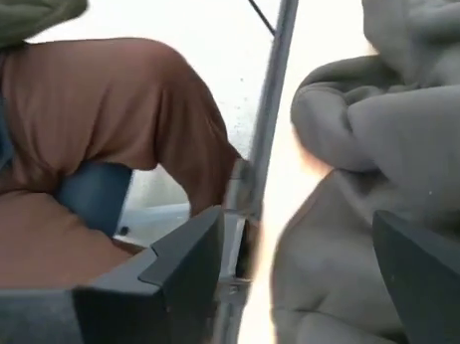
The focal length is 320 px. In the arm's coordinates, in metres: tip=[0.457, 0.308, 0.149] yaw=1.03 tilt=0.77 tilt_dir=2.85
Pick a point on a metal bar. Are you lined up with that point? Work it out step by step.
Metal bar: pixel (269, 104)
Spot straight below the gripper: (326, 257)
Offset right in the image ≈ -0.045 m
Offset up in the image ≈ 0.139 m
Image right, in the arm's axes = (cos(yaw), sin(yaw)) = (cos(1.03), sin(1.03)) = (0.515, 0.857)
Image up, in the arm's axes = (-sin(yaw), cos(yaw)) = (-0.857, 0.515)
Move = offset right × image right + offset up × image up = -0.045 × (0.515, 0.857) + 0.139 × (-0.857, 0.515) = (-0.142, 0.033) m
Goal = tip + move = (0.457, 0.308) + (-0.142, 0.033) = (0.315, 0.341) m
Length of the move = √((-0.142)² + 0.033²) = 0.146 m
Lined up (within 0.02 m)? 0.146 ≥ 0.02, so no
